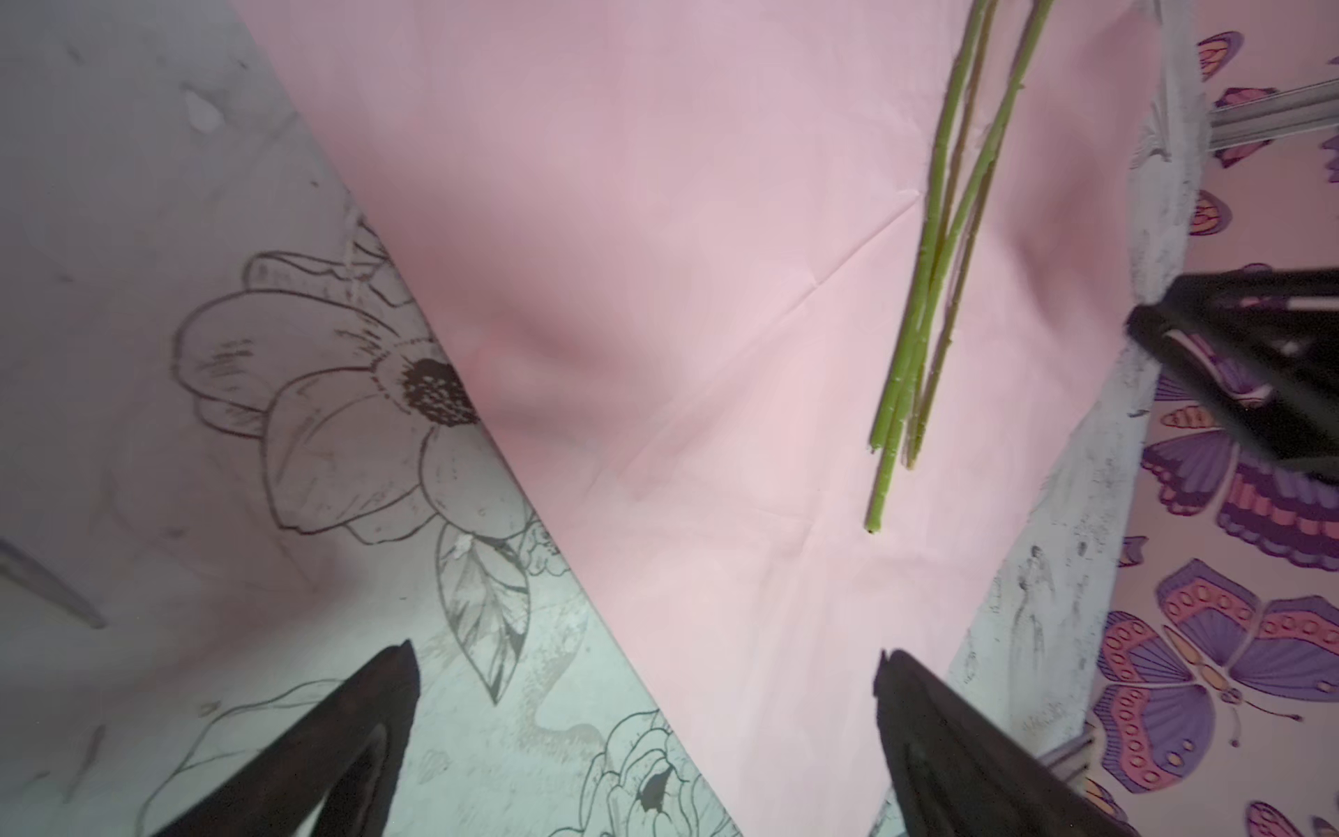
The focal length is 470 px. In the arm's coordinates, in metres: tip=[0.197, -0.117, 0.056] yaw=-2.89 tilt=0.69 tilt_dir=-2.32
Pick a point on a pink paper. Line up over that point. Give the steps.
Pink paper: pixel (634, 178)
Going straight down, the gripper lands at: (537, 579)
Gap right in the picture: about 0.031 m
Gap up in the picture: about 0.107 m
Picture right, in the arm's axes = (cos(yaw), sin(yaw)) = (cos(-2.89), sin(-2.89)) = (-0.969, -0.249)
Picture up, in the arm's axes = (-sin(yaw), cos(yaw)) = (0.249, -0.969)
Move = gap right * picture right + gap up * picture up = 0.031 * (-0.969, -0.249) + 0.107 * (0.249, -0.969) = (-0.003, -0.111) m
New position = tip + move = (0.197, -0.117) + (-0.003, -0.111) = (0.194, -0.228) m
Distance to move = sqrt((-0.003)^2 + (-0.111)^2) = 0.111 m
Lined up before moving (within 0.02 m)? 0.111 >= 0.02, so no
